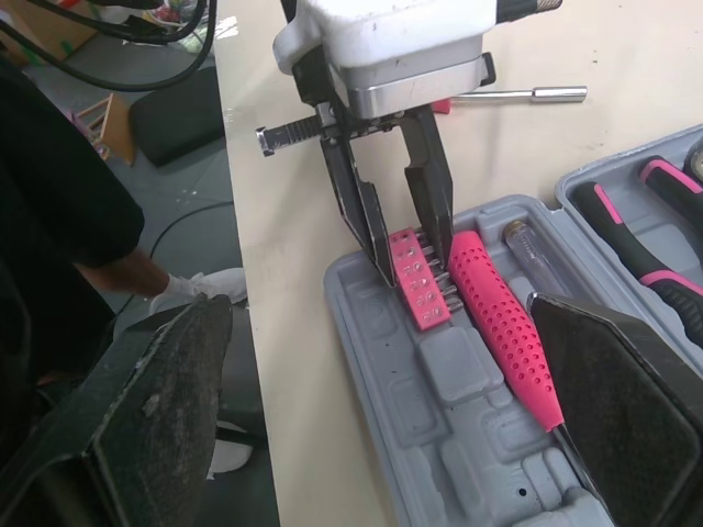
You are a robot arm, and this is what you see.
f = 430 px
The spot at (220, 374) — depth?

around 88 mm

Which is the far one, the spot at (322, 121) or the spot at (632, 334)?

the spot at (322, 121)

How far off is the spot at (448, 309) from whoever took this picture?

around 207 mm

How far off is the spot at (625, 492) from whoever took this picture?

around 67 mm

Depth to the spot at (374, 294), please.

around 223 mm

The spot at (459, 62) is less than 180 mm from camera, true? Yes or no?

yes

